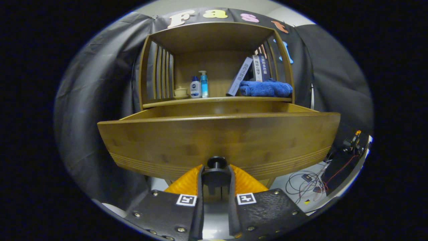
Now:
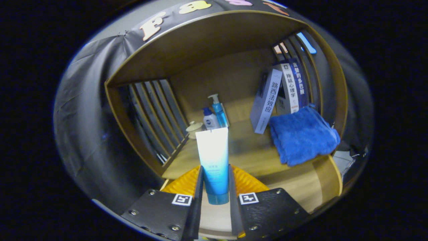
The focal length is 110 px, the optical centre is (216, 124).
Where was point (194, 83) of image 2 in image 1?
[191, 63]
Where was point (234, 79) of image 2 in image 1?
[220, 66]
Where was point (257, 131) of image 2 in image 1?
[230, 93]
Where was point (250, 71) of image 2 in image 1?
[233, 63]
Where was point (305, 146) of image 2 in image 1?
[265, 84]
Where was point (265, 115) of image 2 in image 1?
[237, 82]
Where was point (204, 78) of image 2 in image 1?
[200, 61]
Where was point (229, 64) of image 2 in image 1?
[220, 56]
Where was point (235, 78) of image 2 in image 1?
[221, 65]
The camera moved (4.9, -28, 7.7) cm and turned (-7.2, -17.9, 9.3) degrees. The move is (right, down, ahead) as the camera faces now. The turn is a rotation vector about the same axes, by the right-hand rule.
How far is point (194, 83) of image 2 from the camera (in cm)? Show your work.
Same point in image 1: (191, 63)
Lens distortion: too large to triangulate
Depth ≈ 47.9 cm
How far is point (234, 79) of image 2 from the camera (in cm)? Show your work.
Same point in image 1: (220, 66)
Lens distortion: too large to triangulate
Depth ≈ 44.0 cm
